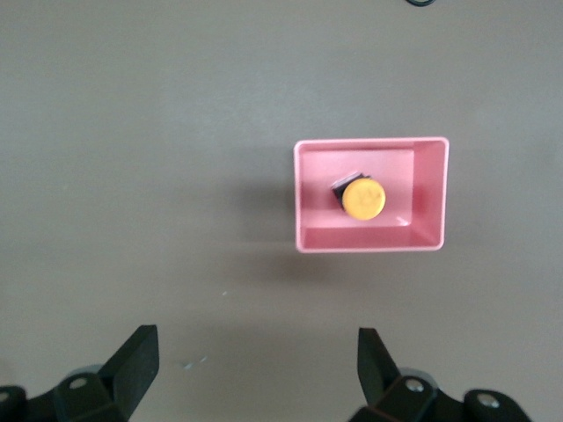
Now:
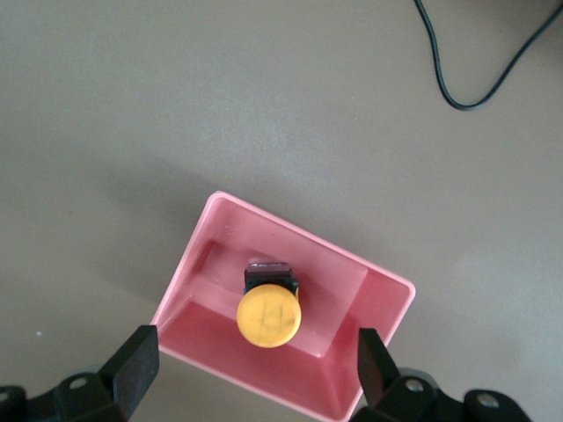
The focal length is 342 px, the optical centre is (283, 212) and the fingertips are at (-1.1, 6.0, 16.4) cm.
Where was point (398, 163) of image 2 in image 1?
[400, 67]
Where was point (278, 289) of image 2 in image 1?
[360, 180]
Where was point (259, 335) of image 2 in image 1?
[364, 212]
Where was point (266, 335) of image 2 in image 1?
[368, 210]
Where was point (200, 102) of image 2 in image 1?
[249, 98]
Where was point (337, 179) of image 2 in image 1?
[363, 101]
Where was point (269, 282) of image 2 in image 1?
[353, 180]
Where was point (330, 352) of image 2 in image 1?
[414, 217]
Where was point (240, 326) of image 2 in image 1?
[350, 212]
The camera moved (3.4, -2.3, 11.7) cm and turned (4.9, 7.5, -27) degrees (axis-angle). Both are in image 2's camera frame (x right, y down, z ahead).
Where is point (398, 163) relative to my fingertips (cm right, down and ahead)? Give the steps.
Match in image 1: (400, 67)
Lens distortion: small
With the camera's turn undone = (400, 67) rotated by (-4.9, -7.5, 27) degrees = (393, 158)
Shift in x = 393 - 398 = -5 px, too small to triangulate
Estimated depth ~ 28.0 cm
Right of the camera = (x - centre x) * depth / focal length = (398 - 283) * 28.0 / 342 = 9.4 cm
Down from the camera = (y - centre y) * depth / focal length = (163 - 212) * 28.0 / 342 = -4.0 cm
From the fingertips = (right, down, depth) - fingertips = (9.4, -4.0, 28.0) - (-1.1, 6.0, 16.4) = (10.5, -10.0, 11.6) cm
Between the fingers? no
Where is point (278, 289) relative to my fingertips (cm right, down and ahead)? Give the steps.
Match in image 1: (360, 180)
Lens distortion: small
With the camera's turn undone = (360, 180) rotated by (-4.9, -7.5, 27) degrees = (315, 236)
Shift in y = 236 - 289 = -53 px
Pixels from centre = 236 - 212 = 24 px
Depth = (focal length * move down - pixels from centre * move ahead) / shift = (342 * (-2.3) - 24 * 11.7) / (-53) = (-786.6 - 280.8) / (-53) = -1067.4 / (-53) = 20.1 cm
Right of the camera = (x - centre x) * depth / focal length = (278 - 283) * 20.1 / 342 = -0.3 cm
Down from the camera = (y - centre y) * depth / focal length = (289 - 212) * 20.1 / 342 = 4.5 cm
From the fingertips = (right, down, depth) - fingertips = (-0.3, 4.5, 20.1) - (-1.1, 6.0, 16.4) = (0.8, -1.5, 3.7) cm
Between the fingers? no
